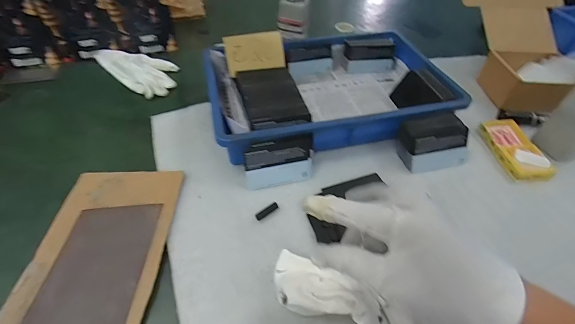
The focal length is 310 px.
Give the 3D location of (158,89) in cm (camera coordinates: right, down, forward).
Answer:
(-22.4, -12.6, 54.7)

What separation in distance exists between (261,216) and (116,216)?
169mm

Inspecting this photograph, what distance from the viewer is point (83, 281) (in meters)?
0.31

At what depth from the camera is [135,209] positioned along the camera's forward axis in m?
0.38

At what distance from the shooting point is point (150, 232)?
1.188 ft

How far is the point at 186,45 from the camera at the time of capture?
0.67 m

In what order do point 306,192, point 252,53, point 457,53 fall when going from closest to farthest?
point 306,192 < point 252,53 < point 457,53

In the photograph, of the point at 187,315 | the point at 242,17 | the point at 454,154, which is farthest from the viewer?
the point at 242,17

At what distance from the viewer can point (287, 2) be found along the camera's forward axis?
1.934 ft

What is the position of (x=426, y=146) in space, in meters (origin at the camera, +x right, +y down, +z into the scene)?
(0.191, -0.021, 0.430)

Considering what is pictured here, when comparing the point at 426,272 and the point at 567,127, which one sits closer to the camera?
the point at 426,272

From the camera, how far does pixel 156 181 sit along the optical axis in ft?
1.35

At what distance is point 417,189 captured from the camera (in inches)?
16.42

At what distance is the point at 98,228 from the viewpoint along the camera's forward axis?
0.35 metres

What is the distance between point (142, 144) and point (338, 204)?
35.3 centimetres

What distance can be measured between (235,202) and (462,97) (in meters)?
0.35

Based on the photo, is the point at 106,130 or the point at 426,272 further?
the point at 106,130

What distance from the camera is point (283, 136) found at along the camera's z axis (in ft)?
1.31

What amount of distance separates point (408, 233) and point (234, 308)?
0.20m

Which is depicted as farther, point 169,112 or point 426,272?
point 169,112

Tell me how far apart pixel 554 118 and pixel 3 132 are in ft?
2.68

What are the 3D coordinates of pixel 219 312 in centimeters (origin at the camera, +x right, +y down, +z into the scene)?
(-6.8, 15.0, 31.3)

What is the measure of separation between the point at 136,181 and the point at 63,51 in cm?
37.5
